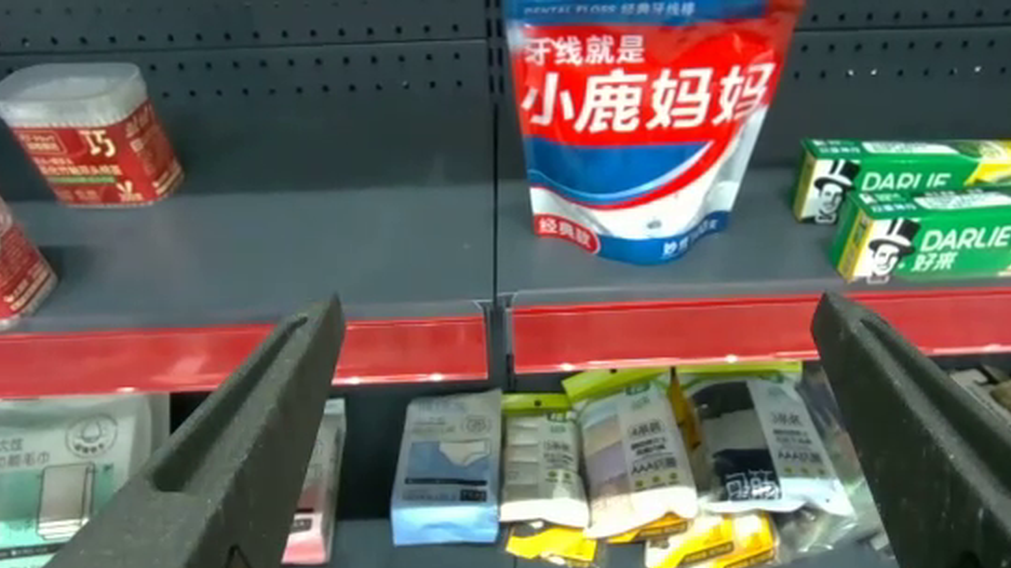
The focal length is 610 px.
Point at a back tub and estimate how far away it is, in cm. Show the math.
Position in the image: (94, 131)
Edges: (31, 160), (154, 107)
Apparent size = √((154 - 31)² + (160 - 107)²) = 134 px
Physical size ≈ 9.0 cm
Depth = focal length × physical size / apparent size = 610 × 9.0 / 134 = 41.0 cm
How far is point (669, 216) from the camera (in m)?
0.362
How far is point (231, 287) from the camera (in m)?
0.377
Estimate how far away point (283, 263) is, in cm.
39.4
